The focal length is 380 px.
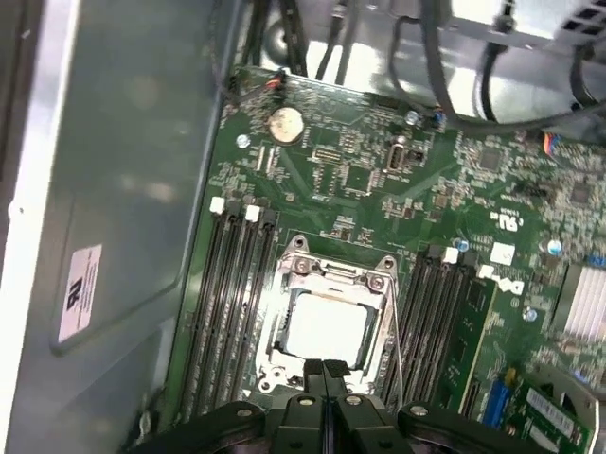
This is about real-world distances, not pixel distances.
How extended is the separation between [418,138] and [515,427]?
177 millimetres

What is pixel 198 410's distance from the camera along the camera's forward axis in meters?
0.241

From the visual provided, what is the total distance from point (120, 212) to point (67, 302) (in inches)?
1.45

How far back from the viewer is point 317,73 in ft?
0.775

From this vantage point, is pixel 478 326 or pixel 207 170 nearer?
pixel 478 326

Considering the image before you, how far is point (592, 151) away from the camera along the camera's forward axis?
0.733 ft

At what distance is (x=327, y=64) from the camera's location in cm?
23.7

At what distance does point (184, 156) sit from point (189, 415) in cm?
16.6

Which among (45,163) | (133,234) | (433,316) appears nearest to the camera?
(45,163)

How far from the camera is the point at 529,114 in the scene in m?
0.235

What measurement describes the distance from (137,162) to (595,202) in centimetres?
25.5

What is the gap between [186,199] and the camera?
0.690ft

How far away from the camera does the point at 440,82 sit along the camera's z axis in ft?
0.569

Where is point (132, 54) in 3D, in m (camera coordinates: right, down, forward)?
(-0.055, -0.058, 0.120)

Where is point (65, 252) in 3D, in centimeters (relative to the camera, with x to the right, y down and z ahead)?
(-7.0, 0.6, 11.1)

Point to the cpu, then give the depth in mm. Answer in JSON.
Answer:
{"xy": [327, 327], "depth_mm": 228}

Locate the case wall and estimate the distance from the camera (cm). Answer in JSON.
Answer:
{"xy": [114, 188], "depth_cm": 13.0}

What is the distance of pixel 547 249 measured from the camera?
226 mm

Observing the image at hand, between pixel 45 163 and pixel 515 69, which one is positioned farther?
pixel 515 69
